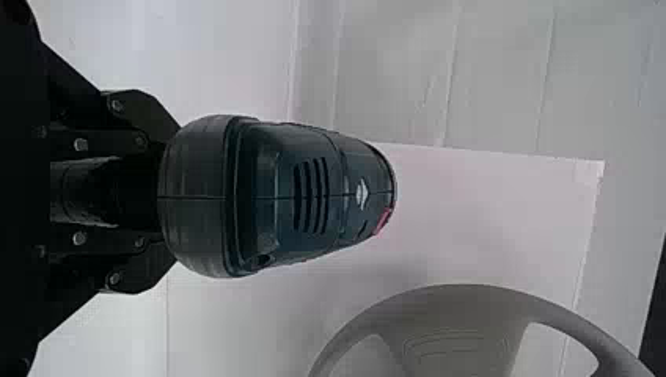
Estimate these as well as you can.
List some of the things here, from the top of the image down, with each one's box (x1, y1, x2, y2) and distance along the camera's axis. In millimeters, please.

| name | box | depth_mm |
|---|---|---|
| white paper sheet | [168, 145, 603, 377] | 310 |
| gray plastic wheel | [309, 286, 653, 377] | 237 |

